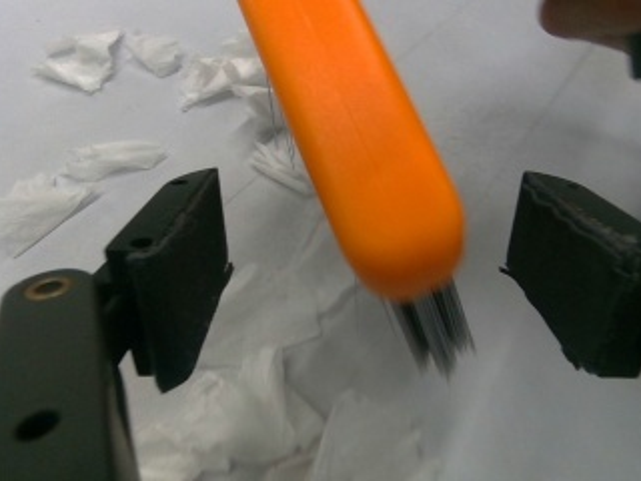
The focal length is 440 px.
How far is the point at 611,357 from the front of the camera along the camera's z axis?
3.04 inches

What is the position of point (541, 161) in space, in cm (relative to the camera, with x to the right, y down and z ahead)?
(11.5, -4.1, 22.0)

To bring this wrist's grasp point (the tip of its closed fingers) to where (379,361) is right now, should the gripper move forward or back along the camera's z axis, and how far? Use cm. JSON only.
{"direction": "forward", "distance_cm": 5.1}

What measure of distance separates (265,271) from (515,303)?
103 millimetres

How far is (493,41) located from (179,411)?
0.943 feet

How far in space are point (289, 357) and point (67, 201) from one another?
0.12m

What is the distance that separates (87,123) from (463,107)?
202 mm

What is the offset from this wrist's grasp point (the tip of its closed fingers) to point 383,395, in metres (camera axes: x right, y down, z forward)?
(0.012, 0.059, 0.044)

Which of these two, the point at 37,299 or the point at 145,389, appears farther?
the point at 145,389

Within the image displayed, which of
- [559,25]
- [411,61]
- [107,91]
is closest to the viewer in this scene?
[559,25]

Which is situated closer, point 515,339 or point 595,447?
point 595,447

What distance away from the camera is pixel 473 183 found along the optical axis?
0.21m

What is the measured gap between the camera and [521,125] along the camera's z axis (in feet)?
0.77

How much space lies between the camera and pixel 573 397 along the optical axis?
0.15 m

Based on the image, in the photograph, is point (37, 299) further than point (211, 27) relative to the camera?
No

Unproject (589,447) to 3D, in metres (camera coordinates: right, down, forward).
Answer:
(0.092, 0.071, 0.142)

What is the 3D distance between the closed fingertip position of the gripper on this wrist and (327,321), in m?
0.07

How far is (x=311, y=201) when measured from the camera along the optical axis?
7.93 inches

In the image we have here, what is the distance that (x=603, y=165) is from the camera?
0.720ft

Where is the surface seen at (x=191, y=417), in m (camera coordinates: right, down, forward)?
(-0.043, 0.059, 0.147)

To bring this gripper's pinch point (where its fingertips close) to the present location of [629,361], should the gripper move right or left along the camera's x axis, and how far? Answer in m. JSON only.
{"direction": "right", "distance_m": 0.047}

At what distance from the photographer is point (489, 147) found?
225mm

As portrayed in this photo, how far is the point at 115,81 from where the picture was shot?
0.25m

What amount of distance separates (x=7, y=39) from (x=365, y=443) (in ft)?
1.00

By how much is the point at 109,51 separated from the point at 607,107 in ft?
0.98

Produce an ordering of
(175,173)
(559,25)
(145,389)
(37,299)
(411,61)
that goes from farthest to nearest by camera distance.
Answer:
(411,61) > (175,173) > (145,389) > (559,25) > (37,299)

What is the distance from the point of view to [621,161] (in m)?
0.22
